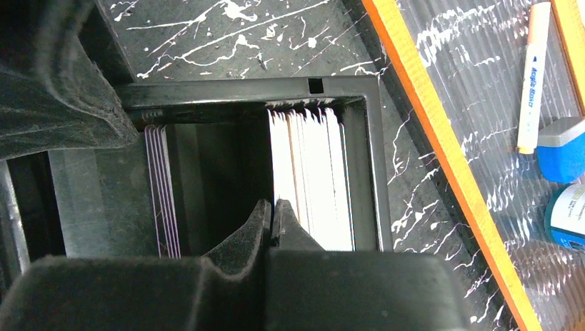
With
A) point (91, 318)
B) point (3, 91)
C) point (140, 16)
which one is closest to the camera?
point (91, 318)

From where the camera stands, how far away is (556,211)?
0.297m

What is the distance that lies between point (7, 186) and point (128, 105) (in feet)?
0.229

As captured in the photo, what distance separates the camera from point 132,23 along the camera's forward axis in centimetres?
17.6

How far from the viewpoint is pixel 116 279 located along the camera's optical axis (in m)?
0.032

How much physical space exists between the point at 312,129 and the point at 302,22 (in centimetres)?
9.8

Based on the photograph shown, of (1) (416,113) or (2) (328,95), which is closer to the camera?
(2) (328,95)

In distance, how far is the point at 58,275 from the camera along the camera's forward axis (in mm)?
32

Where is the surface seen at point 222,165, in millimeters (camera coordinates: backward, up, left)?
(-188, 0, 42)

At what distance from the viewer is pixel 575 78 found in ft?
0.970

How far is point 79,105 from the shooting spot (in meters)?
0.069

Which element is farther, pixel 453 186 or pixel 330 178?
pixel 453 186

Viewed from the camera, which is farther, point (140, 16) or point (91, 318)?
point (140, 16)

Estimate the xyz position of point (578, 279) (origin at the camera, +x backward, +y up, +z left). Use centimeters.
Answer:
(-35.7, -13.3, -33.3)

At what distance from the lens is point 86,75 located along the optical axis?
0.231ft

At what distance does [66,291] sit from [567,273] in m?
0.474

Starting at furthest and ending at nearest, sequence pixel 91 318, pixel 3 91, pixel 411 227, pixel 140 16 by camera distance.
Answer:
pixel 411 227 → pixel 140 16 → pixel 3 91 → pixel 91 318

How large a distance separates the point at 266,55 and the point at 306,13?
41mm

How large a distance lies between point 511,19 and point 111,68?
31.7cm

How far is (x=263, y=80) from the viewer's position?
0.130m

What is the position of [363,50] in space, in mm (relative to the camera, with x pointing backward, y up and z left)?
(-229, 85, -52)

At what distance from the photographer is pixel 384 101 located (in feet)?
0.794

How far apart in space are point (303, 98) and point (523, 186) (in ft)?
0.932
